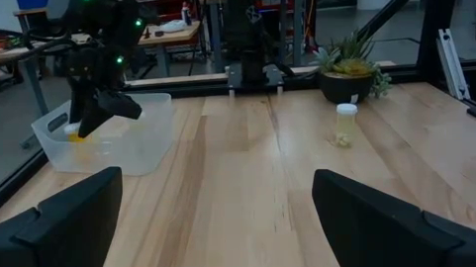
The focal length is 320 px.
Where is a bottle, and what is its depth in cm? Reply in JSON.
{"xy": [345, 109], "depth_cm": 45.6}
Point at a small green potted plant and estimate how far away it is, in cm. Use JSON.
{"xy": [352, 77], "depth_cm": 58.4}
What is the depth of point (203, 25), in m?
2.604
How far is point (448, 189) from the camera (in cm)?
36.7
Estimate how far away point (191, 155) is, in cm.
50.9
